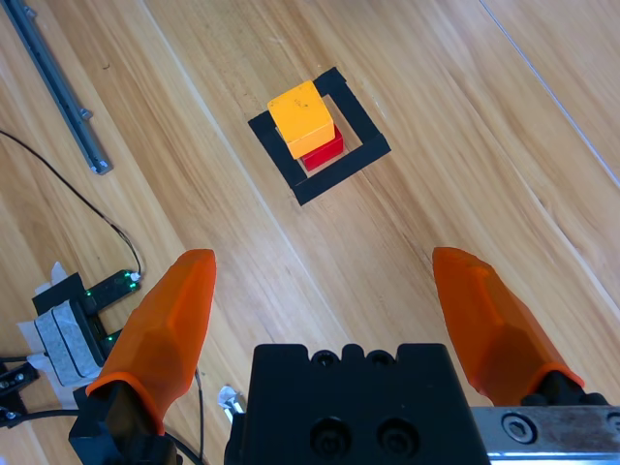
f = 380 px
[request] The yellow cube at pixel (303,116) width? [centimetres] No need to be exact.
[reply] I'd estimate 4 centimetres.
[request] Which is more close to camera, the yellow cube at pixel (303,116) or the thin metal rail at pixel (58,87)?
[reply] The yellow cube is nearer.
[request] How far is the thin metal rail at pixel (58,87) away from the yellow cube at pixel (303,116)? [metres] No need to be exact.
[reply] Close to 0.28 metres.
